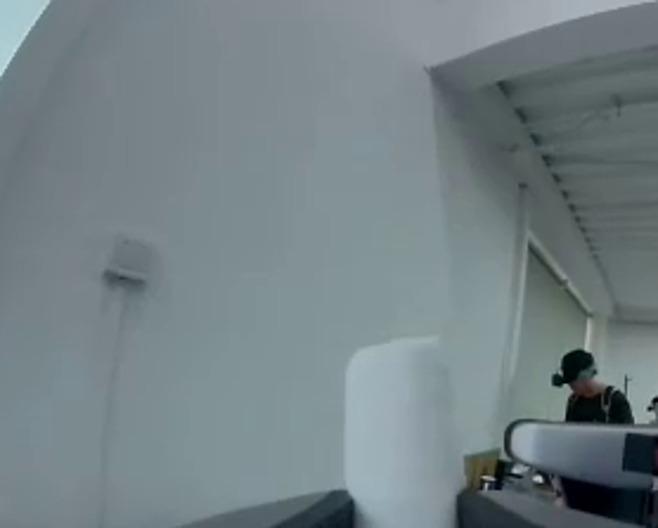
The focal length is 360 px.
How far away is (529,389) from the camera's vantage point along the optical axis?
2593 mm

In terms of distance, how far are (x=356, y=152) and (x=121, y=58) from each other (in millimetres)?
712

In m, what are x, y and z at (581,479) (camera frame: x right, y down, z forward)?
(0.122, 0.105, 0.128)

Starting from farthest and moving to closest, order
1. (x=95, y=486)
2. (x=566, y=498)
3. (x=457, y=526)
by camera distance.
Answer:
(x=95, y=486) > (x=566, y=498) > (x=457, y=526)

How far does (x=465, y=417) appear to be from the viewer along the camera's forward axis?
1574 mm

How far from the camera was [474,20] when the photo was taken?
136.7 cm

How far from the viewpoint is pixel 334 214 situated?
109.3 cm

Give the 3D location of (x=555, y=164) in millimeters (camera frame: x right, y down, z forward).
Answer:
(1521, -740, 2156)

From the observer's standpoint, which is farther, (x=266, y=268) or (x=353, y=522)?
(x=266, y=268)

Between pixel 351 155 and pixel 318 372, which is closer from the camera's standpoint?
pixel 318 372

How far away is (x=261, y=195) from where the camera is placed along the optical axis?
0.934m

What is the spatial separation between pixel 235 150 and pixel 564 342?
3.948 metres

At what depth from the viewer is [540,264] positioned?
9.576 feet

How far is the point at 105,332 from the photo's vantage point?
675 millimetres

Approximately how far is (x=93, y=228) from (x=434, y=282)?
1185 mm

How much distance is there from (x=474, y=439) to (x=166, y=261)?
169.6cm

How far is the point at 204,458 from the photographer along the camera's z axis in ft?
2.505

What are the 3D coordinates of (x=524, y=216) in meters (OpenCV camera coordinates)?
(1.253, -0.342, 2.117)

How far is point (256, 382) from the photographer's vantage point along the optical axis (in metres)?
0.882

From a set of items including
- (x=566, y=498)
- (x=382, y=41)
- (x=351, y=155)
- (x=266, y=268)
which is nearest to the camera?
(x=566, y=498)

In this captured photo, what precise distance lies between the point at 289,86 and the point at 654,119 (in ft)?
6.382

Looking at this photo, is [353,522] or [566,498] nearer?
[353,522]

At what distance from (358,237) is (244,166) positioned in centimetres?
42.5
